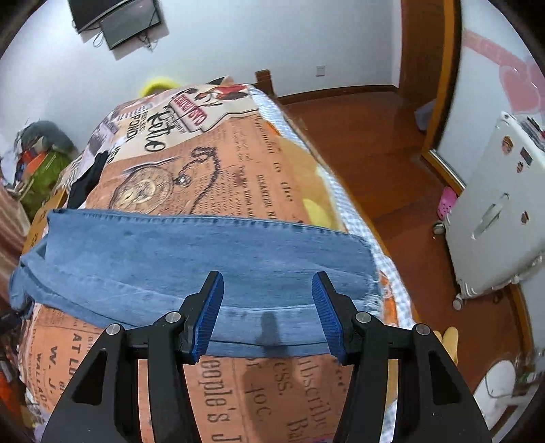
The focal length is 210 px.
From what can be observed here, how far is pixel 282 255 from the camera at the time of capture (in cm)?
21.9

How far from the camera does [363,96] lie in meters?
1.502

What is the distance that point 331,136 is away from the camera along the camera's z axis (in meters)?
1.196

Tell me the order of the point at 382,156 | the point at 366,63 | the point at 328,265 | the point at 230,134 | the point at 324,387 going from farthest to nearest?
the point at 366,63
the point at 382,156
the point at 230,134
the point at 328,265
the point at 324,387

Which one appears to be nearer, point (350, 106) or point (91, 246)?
point (91, 246)

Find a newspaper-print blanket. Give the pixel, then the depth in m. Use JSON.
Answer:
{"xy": [218, 164], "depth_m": 0.323}

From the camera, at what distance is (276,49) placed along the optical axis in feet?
3.776

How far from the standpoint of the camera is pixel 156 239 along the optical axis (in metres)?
0.231

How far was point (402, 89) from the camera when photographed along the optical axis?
55.44 inches

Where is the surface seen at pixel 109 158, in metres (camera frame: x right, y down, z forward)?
(-0.404, -0.172, 0.406)

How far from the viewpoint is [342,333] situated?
0.069 m

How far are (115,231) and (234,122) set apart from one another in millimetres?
298

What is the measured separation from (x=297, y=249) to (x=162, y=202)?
0.224m

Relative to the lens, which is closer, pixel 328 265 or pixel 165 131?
pixel 328 265

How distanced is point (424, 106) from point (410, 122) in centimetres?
19.6

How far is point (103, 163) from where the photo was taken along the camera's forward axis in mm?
419

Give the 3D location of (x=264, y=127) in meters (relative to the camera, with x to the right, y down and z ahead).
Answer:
(-0.005, -0.194, 0.382)

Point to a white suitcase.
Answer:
(497, 218)

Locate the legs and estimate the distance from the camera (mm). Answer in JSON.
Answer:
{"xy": [204, 252], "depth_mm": 222}

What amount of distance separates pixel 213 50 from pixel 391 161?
1.382 meters
